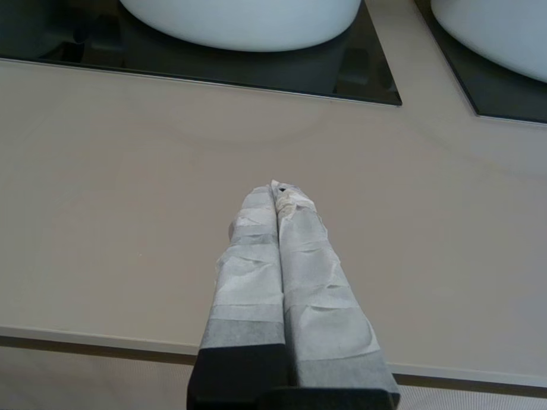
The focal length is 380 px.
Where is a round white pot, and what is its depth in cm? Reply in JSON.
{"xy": [256, 25], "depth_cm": 41.6}
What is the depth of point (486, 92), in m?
0.437
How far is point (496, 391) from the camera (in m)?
0.243
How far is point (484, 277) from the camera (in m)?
0.285
